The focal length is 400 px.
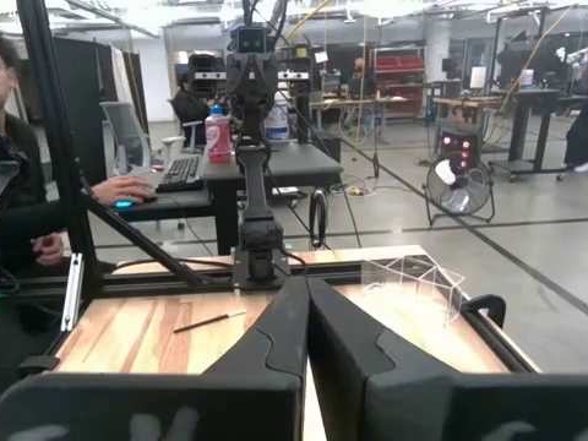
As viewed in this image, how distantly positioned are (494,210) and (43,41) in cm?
375.5

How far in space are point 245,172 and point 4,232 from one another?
58.1 cm

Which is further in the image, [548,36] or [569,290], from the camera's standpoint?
[548,36]

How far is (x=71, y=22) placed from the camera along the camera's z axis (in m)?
4.24

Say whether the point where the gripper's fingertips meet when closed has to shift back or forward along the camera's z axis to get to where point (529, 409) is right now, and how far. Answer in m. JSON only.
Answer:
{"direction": "back", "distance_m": 0.072}

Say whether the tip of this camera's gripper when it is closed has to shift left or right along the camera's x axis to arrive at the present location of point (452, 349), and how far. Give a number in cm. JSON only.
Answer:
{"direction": "right", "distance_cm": 25.1}

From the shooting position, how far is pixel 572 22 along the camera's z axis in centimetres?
442.6

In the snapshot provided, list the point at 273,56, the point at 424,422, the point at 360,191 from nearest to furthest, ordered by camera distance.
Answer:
the point at 424,422
the point at 273,56
the point at 360,191

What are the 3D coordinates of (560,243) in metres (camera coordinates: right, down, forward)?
(1.992, 0.170, 3.100)

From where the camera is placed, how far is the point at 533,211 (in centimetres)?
376.4

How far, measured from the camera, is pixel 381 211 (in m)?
3.90

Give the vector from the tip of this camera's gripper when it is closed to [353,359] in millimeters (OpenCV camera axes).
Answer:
(7, 4, -44)

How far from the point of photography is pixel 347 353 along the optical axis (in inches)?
2.70

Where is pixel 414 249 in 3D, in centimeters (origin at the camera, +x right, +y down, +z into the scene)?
(29.5, 7.1, 100.0)

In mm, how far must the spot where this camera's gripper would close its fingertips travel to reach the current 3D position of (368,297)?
722

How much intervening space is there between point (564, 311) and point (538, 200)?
214.1 centimetres

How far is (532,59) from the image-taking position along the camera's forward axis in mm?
4521

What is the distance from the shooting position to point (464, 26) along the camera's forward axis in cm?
451.0

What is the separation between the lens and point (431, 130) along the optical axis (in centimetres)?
479.8

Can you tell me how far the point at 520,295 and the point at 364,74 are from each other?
10.200 ft

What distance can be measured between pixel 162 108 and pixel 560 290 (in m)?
4.17

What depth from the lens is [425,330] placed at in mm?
705

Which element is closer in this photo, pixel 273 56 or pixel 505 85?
pixel 273 56

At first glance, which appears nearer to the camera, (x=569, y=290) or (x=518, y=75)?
(x=569, y=290)

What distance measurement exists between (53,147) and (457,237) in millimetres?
3141

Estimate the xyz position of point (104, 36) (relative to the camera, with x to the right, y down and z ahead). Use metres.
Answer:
(-2.140, -2.085, 4.332)

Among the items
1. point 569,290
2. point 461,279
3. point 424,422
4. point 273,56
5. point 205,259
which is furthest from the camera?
point 569,290
